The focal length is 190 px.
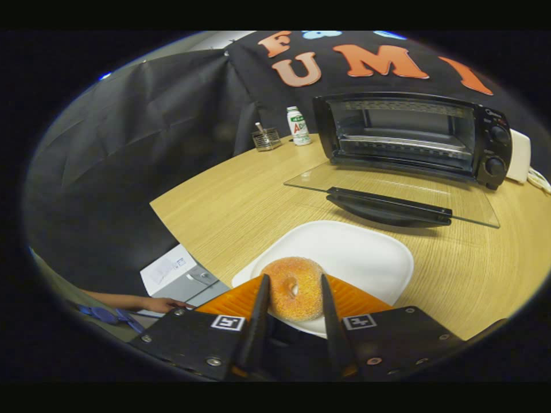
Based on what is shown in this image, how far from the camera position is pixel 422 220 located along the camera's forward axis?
147 mm

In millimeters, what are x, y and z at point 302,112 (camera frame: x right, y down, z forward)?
(140, -616, 940)

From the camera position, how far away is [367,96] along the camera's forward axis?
0.226 meters

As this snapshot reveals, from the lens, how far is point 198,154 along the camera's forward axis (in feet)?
3.467

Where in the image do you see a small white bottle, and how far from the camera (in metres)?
(298, 125), 0.623 metres

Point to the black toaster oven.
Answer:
(411,135)

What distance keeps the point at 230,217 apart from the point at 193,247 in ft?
0.314

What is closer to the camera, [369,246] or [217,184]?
[369,246]

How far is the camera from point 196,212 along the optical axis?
1.384 ft

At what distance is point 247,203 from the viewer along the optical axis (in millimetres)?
362

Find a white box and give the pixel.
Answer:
(520, 154)

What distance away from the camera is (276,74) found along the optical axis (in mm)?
811

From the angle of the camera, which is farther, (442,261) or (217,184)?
(217,184)

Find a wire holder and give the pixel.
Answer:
(266, 139)

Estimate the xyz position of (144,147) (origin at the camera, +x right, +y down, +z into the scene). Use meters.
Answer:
(-0.722, -0.373, 0.788)

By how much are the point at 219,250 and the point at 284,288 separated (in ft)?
0.598

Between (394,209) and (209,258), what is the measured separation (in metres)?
0.266

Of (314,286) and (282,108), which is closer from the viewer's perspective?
(314,286)

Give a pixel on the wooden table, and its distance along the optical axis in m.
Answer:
[221,212], 0.370 m

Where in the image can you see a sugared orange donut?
(293, 292)

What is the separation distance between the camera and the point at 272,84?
88.9 cm

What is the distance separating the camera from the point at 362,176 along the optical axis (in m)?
0.310

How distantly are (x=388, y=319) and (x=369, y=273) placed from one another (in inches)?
3.87
